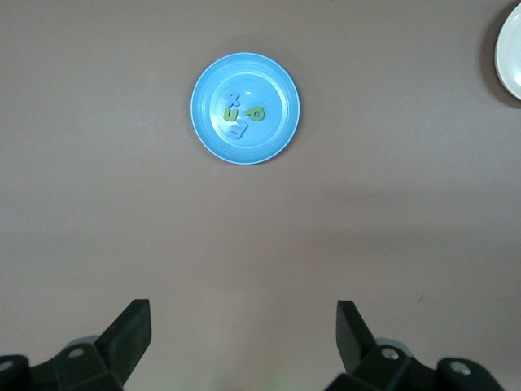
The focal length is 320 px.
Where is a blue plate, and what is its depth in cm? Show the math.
Pixel: (245, 97)
Edge pixels: (245, 53), (245, 164)
Apparent span = 164 − 53 = 111 px
True span ≈ 19.9 cm
Depth = focal length × true span / apparent span = 320 × 19.9 / 111 = 57.4 cm
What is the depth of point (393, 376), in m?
0.093
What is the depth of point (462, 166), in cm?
60.7
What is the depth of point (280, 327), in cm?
66.1
